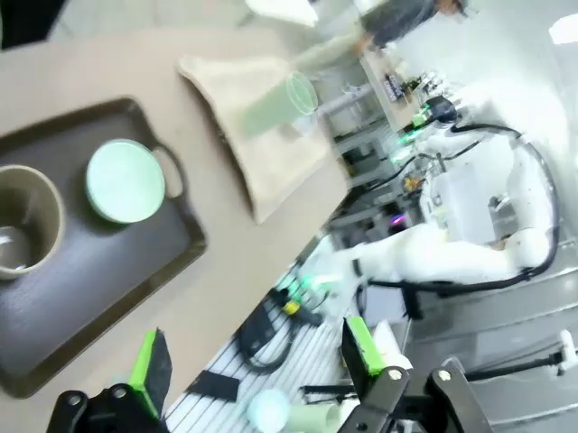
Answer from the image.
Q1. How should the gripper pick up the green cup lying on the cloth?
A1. Close the fingers gently across its sides and lift it without dragging the cloth.

Q2. For the log: distance between the tan cup at 27,221 and the spot at pixel 489,152 in meters?
A2. Roughly 4.96 m in a straight line.

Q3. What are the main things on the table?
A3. A tray, cups and a beige cloth

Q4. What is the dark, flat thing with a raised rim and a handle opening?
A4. A serving tray

